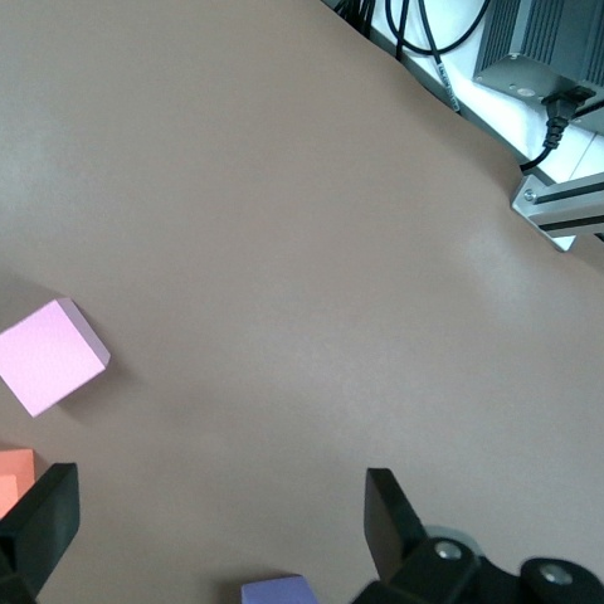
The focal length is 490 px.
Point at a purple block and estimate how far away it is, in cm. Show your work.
Pixel: (49, 355)
Opposite edges: (24, 320), (71, 390)
Apparent size = sqrt((71 - 24)**2 + (390 - 320)**2) = 84 px
Physical size ~ 5.8 cm
Depth = focal length * physical size / apparent size = 490 * 5.8 / 84 = 33.8 cm
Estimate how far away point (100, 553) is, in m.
0.411
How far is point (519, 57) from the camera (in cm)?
42.9
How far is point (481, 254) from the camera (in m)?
0.480
